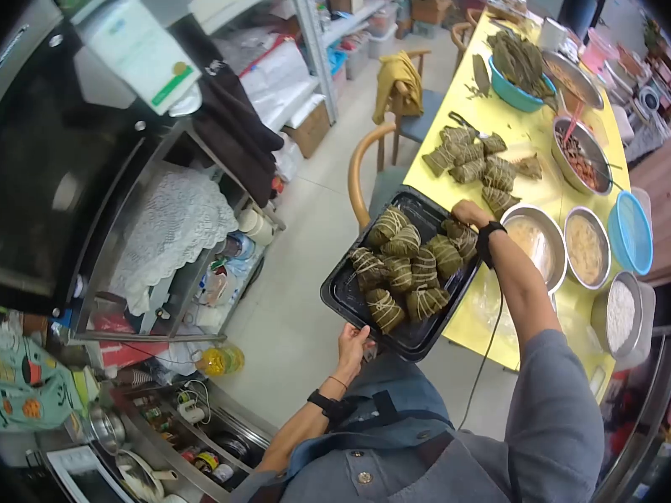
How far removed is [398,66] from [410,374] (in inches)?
44.68

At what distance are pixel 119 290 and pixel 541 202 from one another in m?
1.564

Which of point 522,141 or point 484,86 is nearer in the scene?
point 522,141

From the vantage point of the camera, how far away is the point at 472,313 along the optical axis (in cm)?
53.8

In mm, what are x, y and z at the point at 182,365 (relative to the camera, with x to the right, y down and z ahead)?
(-791, 590, 1065)

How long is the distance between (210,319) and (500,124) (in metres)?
1.660

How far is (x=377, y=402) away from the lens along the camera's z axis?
0.426 meters

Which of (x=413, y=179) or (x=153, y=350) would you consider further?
(x=153, y=350)

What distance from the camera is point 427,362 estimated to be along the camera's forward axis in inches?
74.91

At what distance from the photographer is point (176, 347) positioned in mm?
1052

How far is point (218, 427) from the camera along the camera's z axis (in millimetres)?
1123

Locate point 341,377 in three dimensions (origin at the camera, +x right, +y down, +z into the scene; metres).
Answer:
(0.011, 0.236, 0.440)

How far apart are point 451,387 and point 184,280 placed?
7.008 ft

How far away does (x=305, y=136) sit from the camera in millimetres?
1460

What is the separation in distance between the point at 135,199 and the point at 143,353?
0.690 metres

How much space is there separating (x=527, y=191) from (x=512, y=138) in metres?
0.200

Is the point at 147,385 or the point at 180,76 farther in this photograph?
the point at 147,385

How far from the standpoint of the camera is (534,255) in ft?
1.666

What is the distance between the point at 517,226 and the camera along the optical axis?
551 millimetres

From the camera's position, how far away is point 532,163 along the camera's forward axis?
0.575 metres

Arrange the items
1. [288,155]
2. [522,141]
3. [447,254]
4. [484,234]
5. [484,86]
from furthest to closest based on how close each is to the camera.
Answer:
1. [288,155]
2. [484,86]
3. [522,141]
4. [447,254]
5. [484,234]

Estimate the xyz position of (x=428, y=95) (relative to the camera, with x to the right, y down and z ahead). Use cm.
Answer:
(80.2, -134.5, 182.3)

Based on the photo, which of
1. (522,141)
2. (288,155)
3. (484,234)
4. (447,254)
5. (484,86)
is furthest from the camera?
(288,155)
